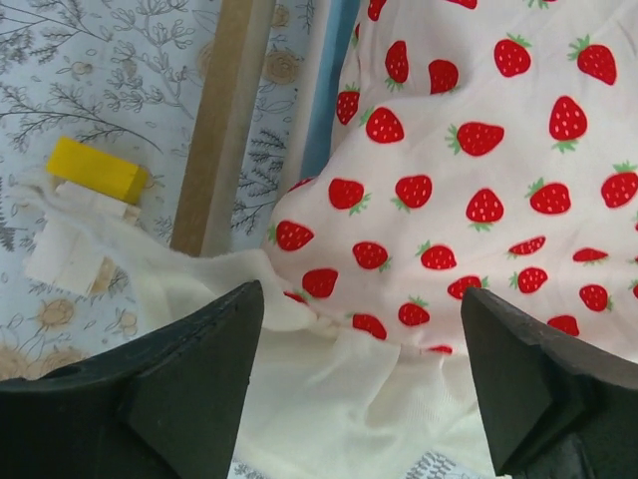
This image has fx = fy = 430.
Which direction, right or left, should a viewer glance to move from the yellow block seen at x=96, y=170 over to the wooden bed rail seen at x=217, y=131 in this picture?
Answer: Right
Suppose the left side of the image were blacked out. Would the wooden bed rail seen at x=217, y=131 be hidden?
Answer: Yes
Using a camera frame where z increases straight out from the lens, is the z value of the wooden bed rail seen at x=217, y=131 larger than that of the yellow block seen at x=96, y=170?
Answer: No
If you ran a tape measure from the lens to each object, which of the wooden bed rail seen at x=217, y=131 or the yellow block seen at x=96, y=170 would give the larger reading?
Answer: The yellow block
